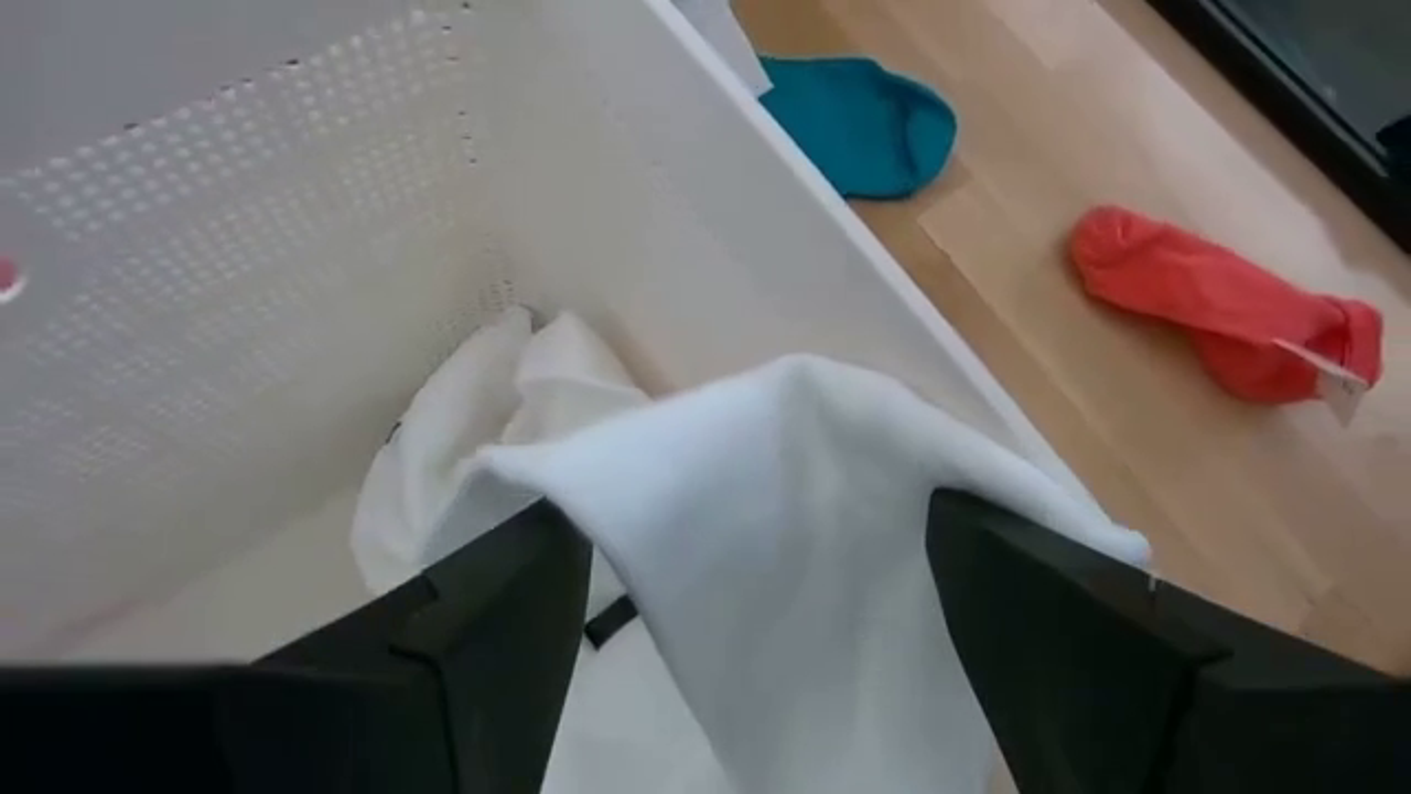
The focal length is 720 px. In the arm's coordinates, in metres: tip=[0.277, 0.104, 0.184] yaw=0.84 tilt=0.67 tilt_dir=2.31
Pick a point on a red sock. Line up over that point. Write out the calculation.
Red sock: at (1158, 272)
Where the gripper would land: (690, 586)
Gap right in the image ~ 0.220 m
Gap up in the image ~ 0.145 m
Image right, in the arm's axes = (cos(yaw), sin(yaw)) = (cos(0.84), sin(0.84)) = (0.667, 0.745)
Image up, in the arm's axes = (-sin(yaw), cos(yaw)) = (-0.745, 0.667)
Move = gap right * image right + gap up * image up = 0.220 * (0.667, 0.745) + 0.145 * (-0.745, 0.667) = (0.039, 0.261) m
Target = tip + move = (0.277, 0.104) + (0.039, 0.261) = (0.316, 0.365) m
Length of the move = sqrt(0.039**2 + 0.261**2) = 0.264 m
Lined up to begin with (within 0.02 m)? 0.264 >= 0.02, so no
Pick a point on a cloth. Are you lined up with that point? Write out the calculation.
Cloth: at (869, 122)
Where the gripper would land: (690, 586)
Gap right in the image ~ 0.092 m
Gap up in the image ~ 0.239 m
Image right, in the arm's axes = (cos(yaw), sin(yaw)) = (cos(0.84), sin(0.84)) = (0.667, 0.745)
Image up, in the arm's axes = (-sin(yaw), cos(yaw)) = (-0.745, 0.667)
Move = gap right * image right + gap up * image up = 0.092 * (0.667, 0.745) + 0.239 * (-0.745, 0.667) = (-0.117, 0.228) m
Target = tip + move = (0.277, 0.104) + (-0.117, 0.228) = (0.160, 0.332) m
Length of the move = sqrt((-0.117)**2 + 0.228**2) = 0.256 m
Lined up (within 0.02 m)? 0.256 >= 0.02, so no
